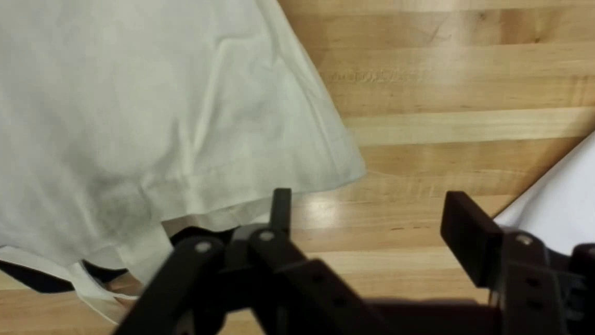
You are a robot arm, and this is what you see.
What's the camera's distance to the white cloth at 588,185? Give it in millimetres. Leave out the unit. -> 318
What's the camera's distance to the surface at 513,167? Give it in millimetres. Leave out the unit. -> 332
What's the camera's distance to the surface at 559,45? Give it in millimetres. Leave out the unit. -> 295
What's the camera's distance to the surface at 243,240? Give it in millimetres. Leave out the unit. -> 128
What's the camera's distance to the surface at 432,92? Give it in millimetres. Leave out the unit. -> 306
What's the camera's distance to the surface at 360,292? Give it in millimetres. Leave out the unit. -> 378
